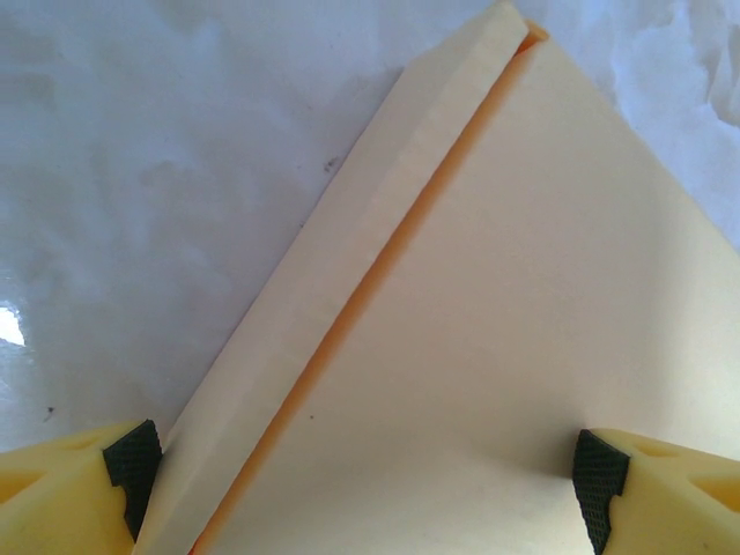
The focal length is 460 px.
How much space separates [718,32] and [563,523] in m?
0.137

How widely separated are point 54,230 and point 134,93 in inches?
1.22

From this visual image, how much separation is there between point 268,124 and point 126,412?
0.232ft

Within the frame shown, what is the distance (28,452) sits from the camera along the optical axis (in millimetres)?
75

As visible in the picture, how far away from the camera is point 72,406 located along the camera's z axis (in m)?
0.097

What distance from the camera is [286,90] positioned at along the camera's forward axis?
95 millimetres

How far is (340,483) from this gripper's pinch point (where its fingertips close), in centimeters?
1.8

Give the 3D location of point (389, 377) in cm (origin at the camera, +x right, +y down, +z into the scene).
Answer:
(0.4, 1.6, 7.5)

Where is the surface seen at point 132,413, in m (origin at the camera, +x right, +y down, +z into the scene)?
(-0.052, 0.030, 0.101)

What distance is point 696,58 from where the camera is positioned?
12.6cm

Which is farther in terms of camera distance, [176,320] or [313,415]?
[176,320]

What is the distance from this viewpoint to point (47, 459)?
0.073 meters

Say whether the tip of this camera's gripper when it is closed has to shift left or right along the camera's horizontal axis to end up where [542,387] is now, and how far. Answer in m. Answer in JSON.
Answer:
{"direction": "right", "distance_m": 0.034}

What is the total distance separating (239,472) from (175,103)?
70mm

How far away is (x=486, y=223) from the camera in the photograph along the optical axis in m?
0.076

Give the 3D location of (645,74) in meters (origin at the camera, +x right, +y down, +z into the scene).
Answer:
(0.077, -0.056, 0.122)

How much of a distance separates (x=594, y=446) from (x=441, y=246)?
5.0cm

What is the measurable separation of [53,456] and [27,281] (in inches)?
1.39

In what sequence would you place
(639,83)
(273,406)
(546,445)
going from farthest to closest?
(639,83) → (546,445) → (273,406)

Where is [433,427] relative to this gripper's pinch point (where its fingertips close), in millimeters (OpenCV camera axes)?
(12, -9, -14)

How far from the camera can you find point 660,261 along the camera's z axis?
9.0cm

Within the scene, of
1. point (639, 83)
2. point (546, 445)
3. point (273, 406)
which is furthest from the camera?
point (639, 83)

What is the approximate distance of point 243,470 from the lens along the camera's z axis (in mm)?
71

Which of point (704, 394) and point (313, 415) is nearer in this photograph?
point (313, 415)

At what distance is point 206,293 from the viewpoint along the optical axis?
0.100 m

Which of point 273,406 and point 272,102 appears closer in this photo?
point 273,406

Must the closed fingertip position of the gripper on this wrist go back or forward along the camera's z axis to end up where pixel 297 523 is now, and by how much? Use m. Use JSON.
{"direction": "back", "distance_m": 0.019}
